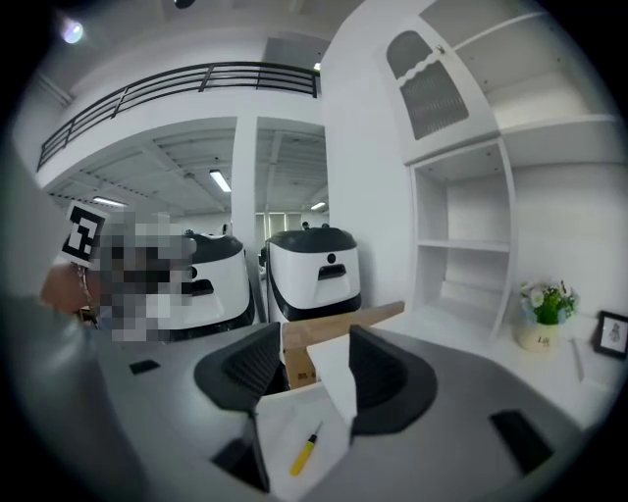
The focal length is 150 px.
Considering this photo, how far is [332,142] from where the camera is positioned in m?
1.334

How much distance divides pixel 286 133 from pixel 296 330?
213.9cm

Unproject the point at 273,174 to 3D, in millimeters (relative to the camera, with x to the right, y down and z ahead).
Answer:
(-898, -1681, 2905)

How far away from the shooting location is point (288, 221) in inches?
230.98

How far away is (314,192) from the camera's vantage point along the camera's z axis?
4643 millimetres

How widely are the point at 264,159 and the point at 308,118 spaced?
4.248ft

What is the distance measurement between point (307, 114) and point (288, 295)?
1967mm

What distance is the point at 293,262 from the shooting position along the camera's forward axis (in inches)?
28.00

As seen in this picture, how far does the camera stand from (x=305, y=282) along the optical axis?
70.8cm

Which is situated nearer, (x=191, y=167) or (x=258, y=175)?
(x=191, y=167)

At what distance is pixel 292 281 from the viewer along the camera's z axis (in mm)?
716

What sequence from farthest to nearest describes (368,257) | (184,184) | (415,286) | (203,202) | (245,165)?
1. (203,202)
2. (184,184)
3. (245,165)
4. (368,257)
5. (415,286)

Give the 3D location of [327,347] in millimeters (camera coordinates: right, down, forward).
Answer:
(31, 241, 335)

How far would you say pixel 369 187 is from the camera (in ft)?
2.991

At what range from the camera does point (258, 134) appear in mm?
1692

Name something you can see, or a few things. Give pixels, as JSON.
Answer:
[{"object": "screwdriver", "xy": [303, 453]}]

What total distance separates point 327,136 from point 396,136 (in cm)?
110.7

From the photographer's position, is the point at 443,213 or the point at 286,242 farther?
the point at 286,242
